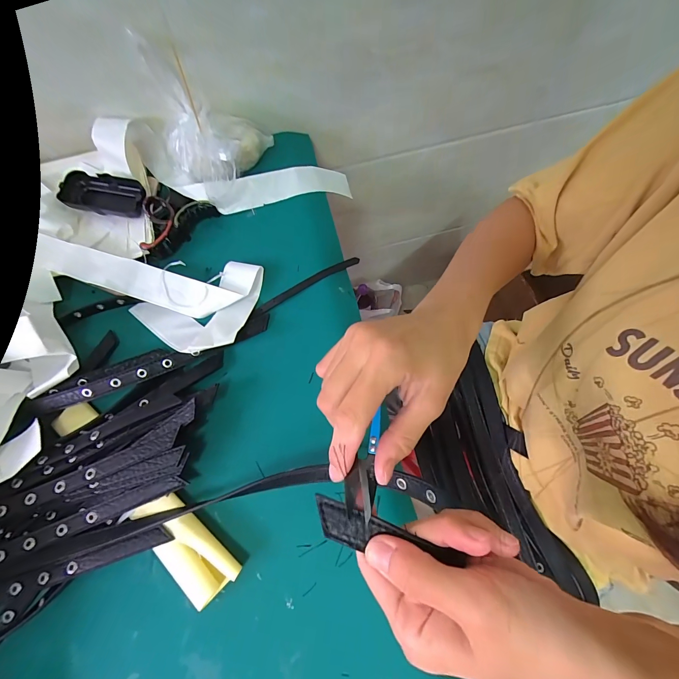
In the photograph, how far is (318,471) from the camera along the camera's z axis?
0.308m

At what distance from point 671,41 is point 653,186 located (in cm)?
77.5

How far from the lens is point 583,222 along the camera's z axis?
0.934 feet

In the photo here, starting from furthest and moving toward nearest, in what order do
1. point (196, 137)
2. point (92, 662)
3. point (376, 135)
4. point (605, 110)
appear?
point (605, 110) > point (376, 135) > point (196, 137) > point (92, 662)

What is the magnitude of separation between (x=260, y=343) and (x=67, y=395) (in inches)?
8.66

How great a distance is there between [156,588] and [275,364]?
0.254 metres

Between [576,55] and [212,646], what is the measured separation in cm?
99.4

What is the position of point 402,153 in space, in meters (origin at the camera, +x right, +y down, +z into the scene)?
(0.124, -0.368, 0.637)

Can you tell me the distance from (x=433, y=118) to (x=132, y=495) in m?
0.711

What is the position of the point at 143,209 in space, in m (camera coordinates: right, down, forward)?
(-0.268, -0.178, 0.441)

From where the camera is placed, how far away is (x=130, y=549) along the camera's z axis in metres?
0.319

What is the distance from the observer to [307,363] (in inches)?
16.11

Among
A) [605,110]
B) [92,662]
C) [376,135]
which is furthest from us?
[605,110]

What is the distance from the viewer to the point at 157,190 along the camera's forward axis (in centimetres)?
48.8

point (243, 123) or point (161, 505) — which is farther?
point (243, 123)

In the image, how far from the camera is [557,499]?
34.7 cm

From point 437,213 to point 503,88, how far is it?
0.319m

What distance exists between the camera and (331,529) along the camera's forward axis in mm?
177

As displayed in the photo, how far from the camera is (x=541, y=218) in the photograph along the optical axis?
1.026 ft

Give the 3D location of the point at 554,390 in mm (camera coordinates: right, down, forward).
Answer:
(196, 47, 294)

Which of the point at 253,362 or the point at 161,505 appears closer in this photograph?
the point at 161,505

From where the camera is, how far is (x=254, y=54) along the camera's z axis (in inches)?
18.09

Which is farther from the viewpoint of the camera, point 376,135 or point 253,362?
point 376,135
